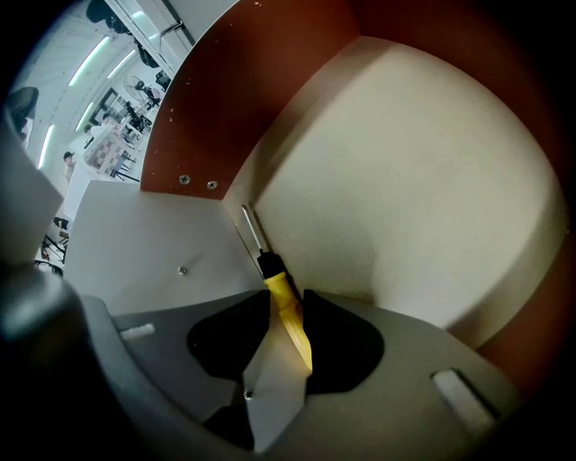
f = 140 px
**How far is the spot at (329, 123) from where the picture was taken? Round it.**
4in.

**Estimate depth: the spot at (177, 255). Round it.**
4in.

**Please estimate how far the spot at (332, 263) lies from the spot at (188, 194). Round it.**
7in.

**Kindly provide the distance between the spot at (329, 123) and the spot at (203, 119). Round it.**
4in.

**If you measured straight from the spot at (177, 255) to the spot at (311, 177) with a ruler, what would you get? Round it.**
5in.

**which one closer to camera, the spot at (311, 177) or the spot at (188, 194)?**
The spot at (311, 177).

